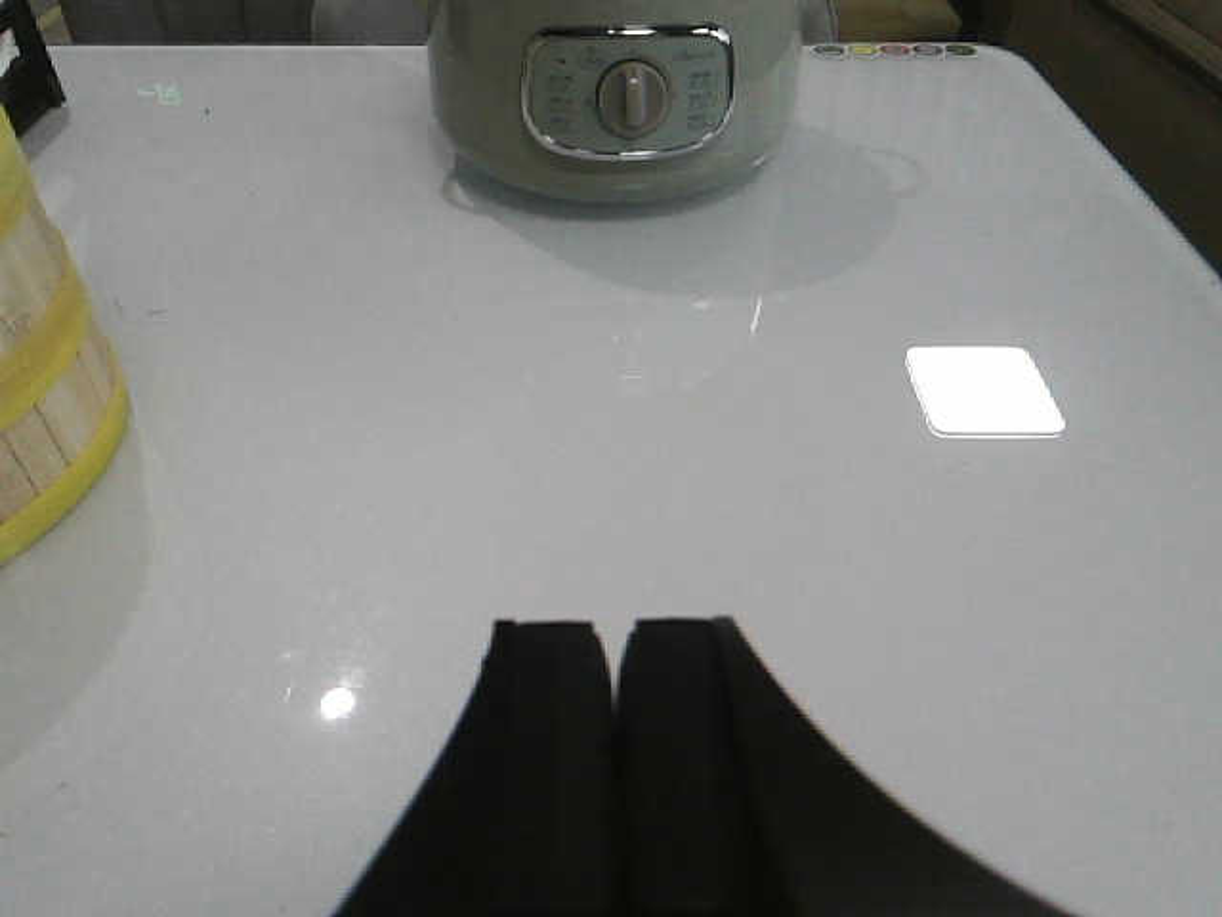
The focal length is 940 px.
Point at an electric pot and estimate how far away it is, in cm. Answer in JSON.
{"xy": [579, 100], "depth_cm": 53.0}
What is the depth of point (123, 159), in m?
0.657
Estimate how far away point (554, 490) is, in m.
0.419
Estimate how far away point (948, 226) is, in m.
0.599
